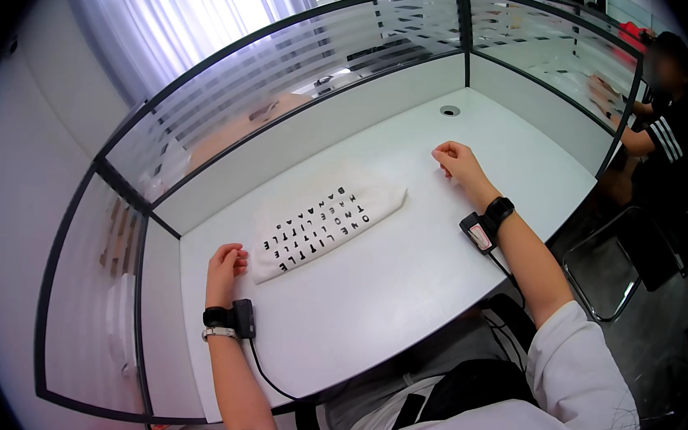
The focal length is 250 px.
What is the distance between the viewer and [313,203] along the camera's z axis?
21.07 inches

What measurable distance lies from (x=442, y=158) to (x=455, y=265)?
0.197 meters

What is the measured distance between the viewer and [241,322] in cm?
38.0

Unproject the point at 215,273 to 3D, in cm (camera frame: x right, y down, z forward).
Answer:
(-24.1, 10.7, 41.9)

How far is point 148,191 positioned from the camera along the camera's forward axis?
0.508 m

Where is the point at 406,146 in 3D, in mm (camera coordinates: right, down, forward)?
(150, -166, 580)

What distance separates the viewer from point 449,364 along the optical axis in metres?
0.385

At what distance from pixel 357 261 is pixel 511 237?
25.7 centimetres

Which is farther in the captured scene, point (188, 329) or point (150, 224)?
point (150, 224)

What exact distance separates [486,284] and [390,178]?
287 millimetres

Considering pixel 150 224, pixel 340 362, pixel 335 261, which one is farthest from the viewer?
pixel 150 224

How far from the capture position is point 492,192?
363 millimetres

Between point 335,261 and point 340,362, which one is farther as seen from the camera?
point 335,261

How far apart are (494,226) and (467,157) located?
0.135 meters

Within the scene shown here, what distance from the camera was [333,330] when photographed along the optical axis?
1.211ft

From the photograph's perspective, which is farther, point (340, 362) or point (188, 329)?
point (188, 329)

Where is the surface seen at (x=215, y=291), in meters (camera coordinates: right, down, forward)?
(-0.232, 0.135, 0.395)

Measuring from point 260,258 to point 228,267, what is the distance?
0.067m

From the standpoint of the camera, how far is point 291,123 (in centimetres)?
74.6

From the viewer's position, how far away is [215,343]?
13.30 inches

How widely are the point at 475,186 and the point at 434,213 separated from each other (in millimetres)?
93

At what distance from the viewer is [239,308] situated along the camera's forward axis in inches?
15.38

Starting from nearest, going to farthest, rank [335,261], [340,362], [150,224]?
1. [340,362]
2. [335,261]
3. [150,224]
